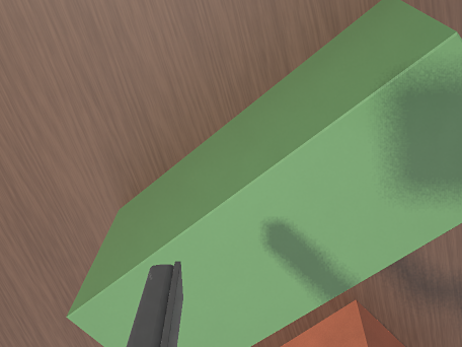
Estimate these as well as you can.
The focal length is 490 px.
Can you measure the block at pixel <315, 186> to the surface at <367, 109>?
My estimate is 3.1 centimeters.
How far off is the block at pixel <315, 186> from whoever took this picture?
16.5 centimeters.
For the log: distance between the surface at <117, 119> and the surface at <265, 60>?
Best guess: 8.0 centimeters.
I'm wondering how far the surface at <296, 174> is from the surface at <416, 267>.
That's roughly 15.4 centimeters.
